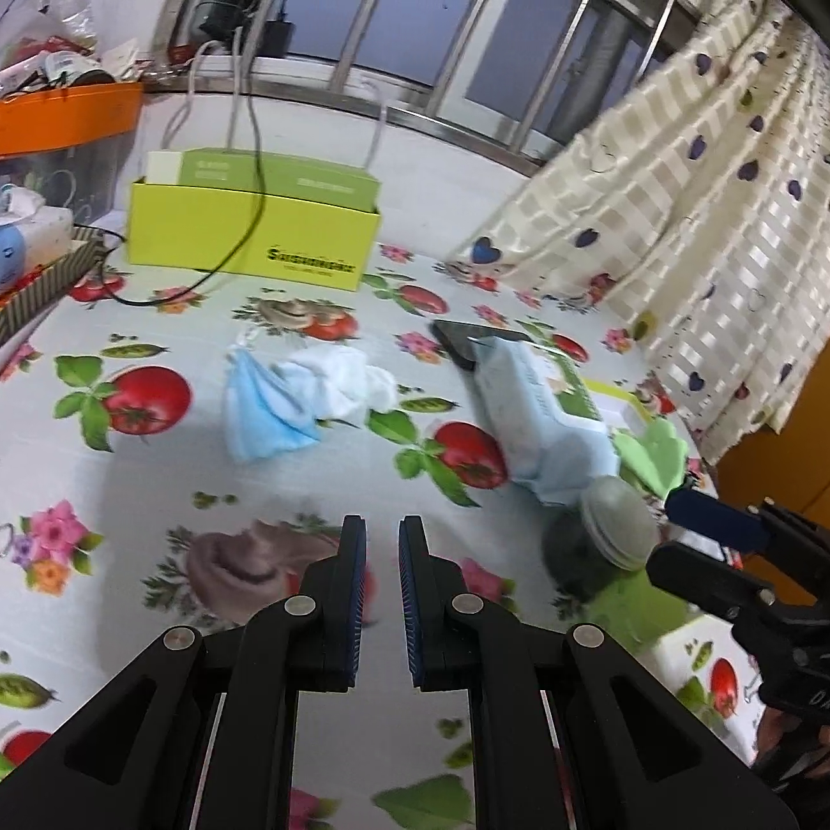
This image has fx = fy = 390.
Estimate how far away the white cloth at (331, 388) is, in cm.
24.8
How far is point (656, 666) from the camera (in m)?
0.205
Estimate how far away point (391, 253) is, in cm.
55.5
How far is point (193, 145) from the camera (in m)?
0.416
